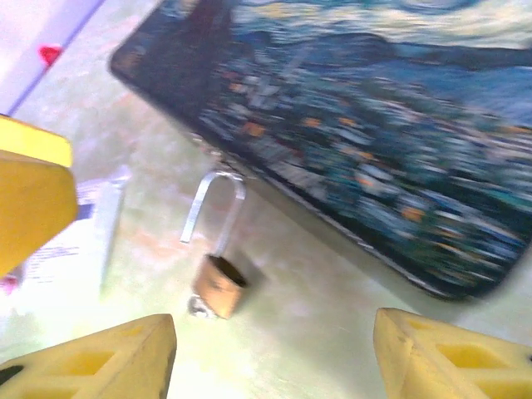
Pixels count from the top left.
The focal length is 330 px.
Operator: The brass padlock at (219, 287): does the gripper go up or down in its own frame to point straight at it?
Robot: Down.
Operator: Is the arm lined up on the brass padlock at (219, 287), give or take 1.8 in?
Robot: No.
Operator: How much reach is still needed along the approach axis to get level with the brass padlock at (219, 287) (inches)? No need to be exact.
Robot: 3 in.
